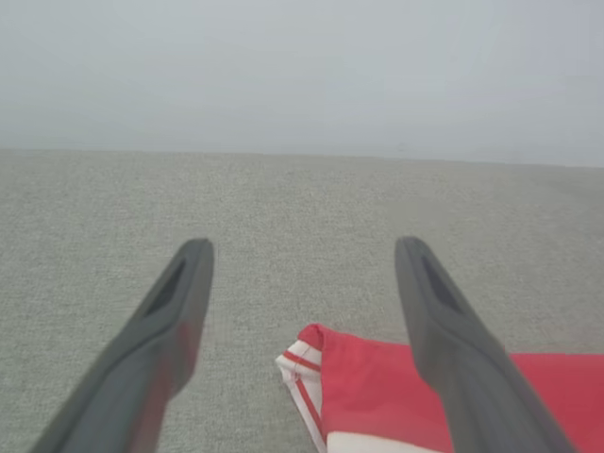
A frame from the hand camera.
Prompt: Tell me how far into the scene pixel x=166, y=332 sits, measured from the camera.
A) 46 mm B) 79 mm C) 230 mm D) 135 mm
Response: B

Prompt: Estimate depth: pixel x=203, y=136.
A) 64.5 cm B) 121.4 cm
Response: A

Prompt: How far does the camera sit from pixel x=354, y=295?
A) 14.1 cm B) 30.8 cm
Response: B

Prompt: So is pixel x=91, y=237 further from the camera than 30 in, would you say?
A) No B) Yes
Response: A

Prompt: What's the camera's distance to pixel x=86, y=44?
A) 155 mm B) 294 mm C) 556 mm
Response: C

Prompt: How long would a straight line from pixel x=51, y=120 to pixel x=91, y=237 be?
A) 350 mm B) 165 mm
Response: A

